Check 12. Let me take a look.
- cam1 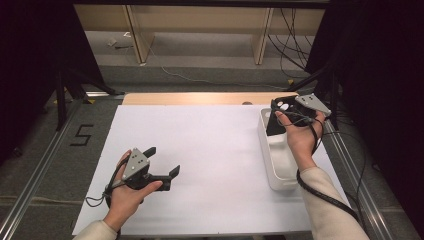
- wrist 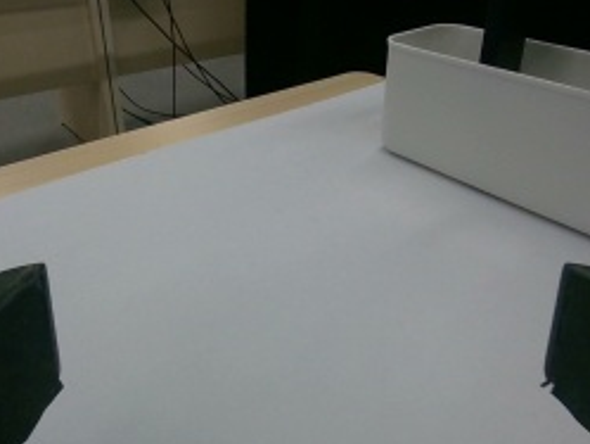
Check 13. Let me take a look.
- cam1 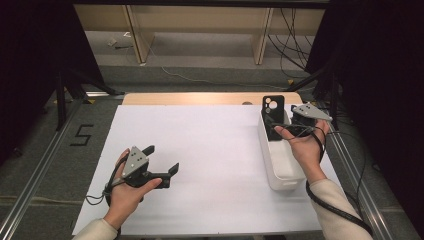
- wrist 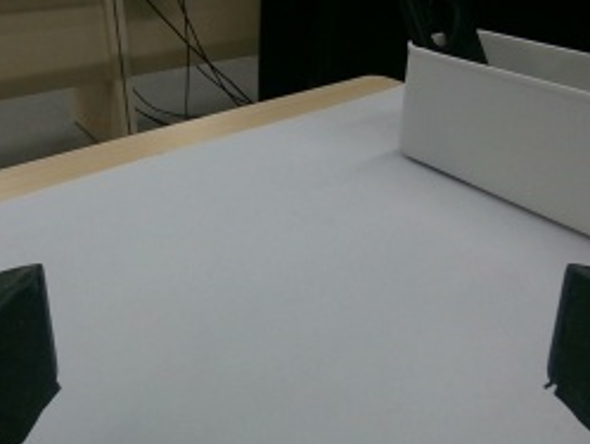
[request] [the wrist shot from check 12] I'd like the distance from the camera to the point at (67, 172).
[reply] About 44.6 cm
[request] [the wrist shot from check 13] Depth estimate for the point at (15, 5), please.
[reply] About 137.8 cm
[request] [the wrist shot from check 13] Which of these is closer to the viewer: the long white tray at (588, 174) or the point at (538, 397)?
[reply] The point at (538, 397)
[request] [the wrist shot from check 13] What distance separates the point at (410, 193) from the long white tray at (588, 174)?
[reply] About 12.1 cm
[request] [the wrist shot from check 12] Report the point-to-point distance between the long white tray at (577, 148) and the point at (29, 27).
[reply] About 152.9 cm
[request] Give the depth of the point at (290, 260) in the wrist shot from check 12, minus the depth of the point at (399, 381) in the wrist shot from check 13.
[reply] 7.6 cm
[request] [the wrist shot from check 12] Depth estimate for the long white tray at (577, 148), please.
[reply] About 34.6 cm
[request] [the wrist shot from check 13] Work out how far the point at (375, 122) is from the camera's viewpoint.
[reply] About 54.7 cm
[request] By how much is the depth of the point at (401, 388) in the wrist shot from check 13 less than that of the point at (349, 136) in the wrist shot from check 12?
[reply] 25.6 cm
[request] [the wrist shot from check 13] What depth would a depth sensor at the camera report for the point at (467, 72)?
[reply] About 38.5 cm
